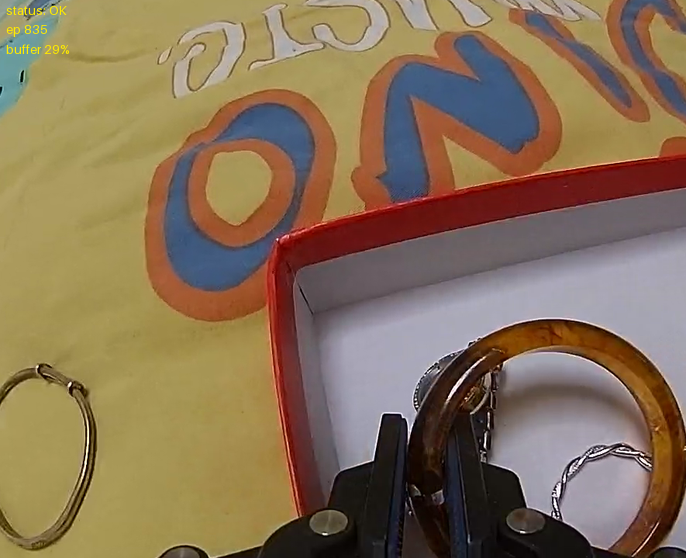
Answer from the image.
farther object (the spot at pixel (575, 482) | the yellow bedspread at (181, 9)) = yellow bedspread at (181, 9)
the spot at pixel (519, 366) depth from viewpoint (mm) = 133
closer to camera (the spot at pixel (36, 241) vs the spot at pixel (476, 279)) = spot at pixel (476, 279)
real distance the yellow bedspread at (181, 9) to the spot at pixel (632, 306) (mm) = 380
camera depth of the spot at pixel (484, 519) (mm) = 74
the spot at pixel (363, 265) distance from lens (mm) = 142
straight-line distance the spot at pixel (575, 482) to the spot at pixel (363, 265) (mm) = 88
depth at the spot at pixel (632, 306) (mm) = 136
